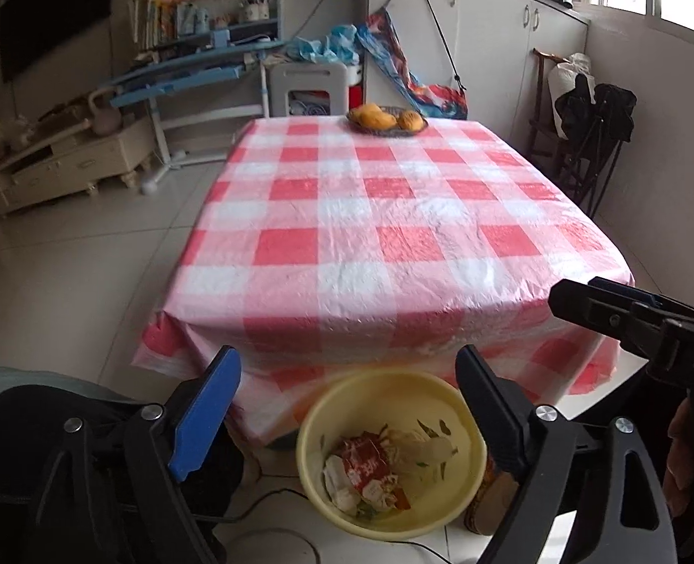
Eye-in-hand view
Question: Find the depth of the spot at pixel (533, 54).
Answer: 99.0 centimeters

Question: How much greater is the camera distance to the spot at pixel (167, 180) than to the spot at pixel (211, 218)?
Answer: 98.8 centimeters

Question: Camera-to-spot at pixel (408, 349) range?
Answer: 26.5 centimeters

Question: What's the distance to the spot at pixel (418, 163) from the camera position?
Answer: 41.7 centimeters

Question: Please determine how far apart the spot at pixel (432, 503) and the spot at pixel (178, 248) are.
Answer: 101.1 centimeters

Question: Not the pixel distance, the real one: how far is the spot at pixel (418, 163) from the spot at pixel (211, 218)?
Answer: 29.2 centimeters

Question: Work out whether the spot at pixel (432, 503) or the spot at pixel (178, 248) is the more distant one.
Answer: The spot at pixel (178, 248)

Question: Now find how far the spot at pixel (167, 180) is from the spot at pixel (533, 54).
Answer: 192.7 centimeters

